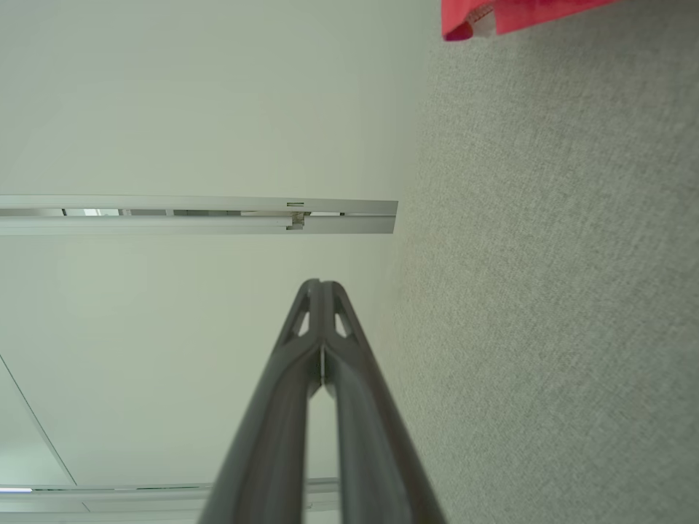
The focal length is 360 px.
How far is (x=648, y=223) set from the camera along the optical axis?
13.4 cm

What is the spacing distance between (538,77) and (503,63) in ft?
0.123

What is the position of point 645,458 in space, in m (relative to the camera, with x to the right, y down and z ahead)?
(0.107, 0.071, 0.137)

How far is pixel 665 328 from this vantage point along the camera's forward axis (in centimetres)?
12.9

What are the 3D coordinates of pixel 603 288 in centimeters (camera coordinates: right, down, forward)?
(10.1, 1.1, 15.2)

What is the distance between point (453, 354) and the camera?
10.69 inches

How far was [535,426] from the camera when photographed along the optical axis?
19.1 centimetres

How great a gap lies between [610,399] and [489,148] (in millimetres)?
148

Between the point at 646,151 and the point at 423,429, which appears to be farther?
the point at 423,429

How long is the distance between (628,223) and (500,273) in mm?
81

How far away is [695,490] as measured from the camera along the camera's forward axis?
0.120 m

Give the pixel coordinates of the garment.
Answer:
[504, 17]

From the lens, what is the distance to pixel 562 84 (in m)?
0.170

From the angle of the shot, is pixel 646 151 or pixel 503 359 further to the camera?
pixel 503 359

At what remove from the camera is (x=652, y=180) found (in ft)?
0.433

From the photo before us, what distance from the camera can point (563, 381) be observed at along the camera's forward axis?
0.173 m

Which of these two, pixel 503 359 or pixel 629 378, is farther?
pixel 503 359
